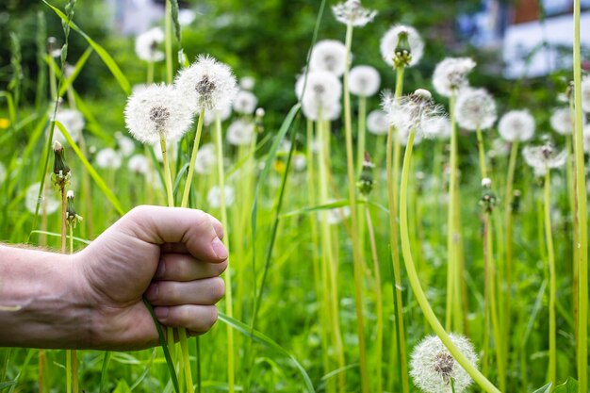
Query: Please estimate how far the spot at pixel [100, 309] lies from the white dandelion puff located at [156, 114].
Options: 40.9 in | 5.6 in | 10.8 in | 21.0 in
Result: 5.6 in
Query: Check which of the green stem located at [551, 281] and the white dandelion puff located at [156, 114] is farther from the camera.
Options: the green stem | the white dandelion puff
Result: the green stem
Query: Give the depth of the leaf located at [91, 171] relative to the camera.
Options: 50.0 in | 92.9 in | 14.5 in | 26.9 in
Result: 26.9 in
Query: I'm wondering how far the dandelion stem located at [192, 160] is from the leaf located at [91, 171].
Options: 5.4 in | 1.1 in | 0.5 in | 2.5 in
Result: 5.4 in
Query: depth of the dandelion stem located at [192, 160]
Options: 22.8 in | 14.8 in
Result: 22.8 in
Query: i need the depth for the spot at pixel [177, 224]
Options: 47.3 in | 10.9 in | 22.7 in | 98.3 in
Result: 22.7 in
